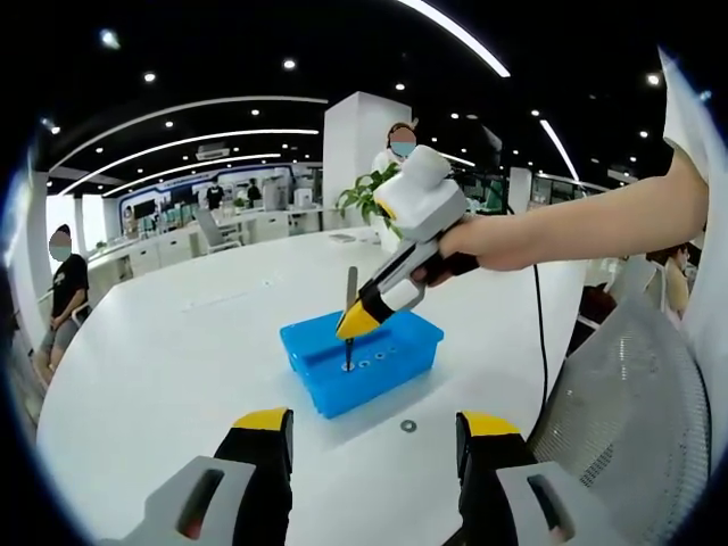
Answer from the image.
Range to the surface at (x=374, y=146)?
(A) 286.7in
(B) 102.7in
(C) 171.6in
B
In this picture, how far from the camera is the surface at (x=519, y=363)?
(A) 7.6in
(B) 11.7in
B
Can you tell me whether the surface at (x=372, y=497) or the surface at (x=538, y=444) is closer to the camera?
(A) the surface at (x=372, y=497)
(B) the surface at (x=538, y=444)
A
